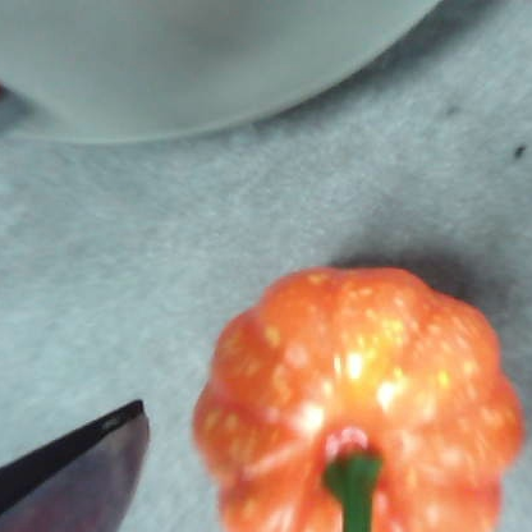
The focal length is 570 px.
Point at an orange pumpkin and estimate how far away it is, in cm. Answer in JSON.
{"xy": [351, 361], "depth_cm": 12.5}
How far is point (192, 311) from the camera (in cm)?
18.8
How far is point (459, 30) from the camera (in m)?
0.18
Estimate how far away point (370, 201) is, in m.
0.18
